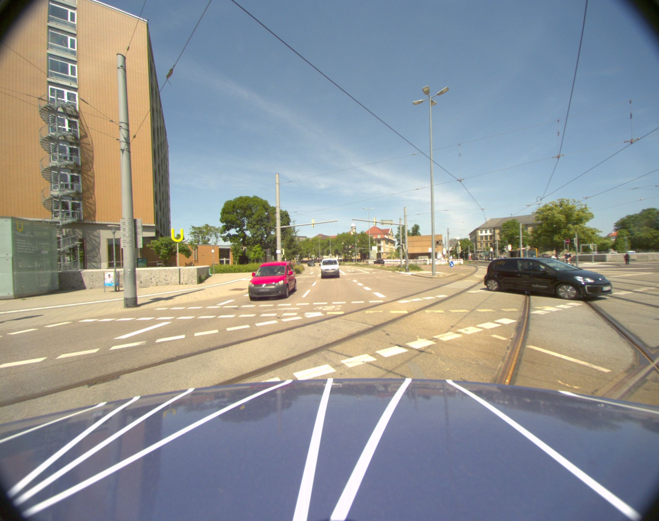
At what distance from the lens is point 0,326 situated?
24.8 feet

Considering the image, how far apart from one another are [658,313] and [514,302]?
2919 mm

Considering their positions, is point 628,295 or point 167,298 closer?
point 628,295

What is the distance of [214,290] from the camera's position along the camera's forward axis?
1548 cm

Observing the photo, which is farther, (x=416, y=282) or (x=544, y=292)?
(x=416, y=282)

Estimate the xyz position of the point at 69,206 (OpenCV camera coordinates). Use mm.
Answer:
(-34354, -7446, 30401)

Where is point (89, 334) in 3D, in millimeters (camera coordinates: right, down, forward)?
(-6605, 1960, 6333)

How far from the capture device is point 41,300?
11948 mm

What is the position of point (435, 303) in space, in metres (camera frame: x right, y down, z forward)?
(3.73, 1.42, 8.22)

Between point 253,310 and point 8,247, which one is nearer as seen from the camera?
point 253,310

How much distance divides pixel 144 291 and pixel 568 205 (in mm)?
111252

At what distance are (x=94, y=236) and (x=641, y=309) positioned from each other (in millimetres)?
48508

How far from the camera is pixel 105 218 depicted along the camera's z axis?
32083 mm

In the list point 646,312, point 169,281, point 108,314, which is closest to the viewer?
point 646,312

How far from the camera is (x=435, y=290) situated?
1123 centimetres

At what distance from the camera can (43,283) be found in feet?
44.5

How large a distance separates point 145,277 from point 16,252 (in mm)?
5983

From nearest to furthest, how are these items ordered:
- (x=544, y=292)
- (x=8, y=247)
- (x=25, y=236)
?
(x=544, y=292)
(x=8, y=247)
(x=25, y=236)

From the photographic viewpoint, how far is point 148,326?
7059 millimetres

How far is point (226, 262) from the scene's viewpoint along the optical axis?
45097mm

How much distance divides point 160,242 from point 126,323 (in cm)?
3279

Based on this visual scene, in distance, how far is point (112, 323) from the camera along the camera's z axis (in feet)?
25.4

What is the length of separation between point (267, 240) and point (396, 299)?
5352cm
